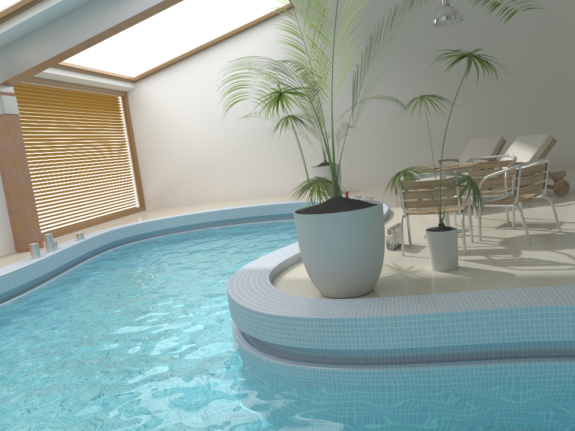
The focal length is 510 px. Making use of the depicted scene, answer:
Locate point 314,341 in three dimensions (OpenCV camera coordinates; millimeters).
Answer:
(164, 776, 3172)

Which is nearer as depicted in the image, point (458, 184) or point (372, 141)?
point (458, 184)

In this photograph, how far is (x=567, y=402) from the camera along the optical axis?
248 centimetres

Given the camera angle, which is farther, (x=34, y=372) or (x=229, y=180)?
(x=229, y=180)

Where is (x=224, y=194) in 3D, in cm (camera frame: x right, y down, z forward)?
(-156, -53, 1268)

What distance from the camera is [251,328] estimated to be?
138 inches

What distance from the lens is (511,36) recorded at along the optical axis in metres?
10.9

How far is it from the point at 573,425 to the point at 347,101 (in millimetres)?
10105

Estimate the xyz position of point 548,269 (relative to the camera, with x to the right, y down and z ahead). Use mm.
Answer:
(1915, 396, 3782)

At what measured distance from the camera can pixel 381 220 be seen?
3656mm

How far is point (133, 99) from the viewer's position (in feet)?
41.9

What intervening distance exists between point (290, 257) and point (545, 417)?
2.87 meters

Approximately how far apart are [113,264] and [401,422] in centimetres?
605

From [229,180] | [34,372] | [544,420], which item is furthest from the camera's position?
[229,180]

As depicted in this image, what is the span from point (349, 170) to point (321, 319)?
29.8 feet

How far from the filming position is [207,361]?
3.53 meters

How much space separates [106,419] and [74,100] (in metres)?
9.63

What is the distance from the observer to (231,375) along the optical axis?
325 cm

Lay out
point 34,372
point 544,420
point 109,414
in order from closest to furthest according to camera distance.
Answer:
point 544,420
point 109,414
point 34,372

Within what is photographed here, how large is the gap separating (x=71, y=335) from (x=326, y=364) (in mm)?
2471

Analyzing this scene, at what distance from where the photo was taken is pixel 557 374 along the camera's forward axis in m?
2.76

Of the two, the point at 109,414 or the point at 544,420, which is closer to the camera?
the point at 544,420

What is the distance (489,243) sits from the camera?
481 cm
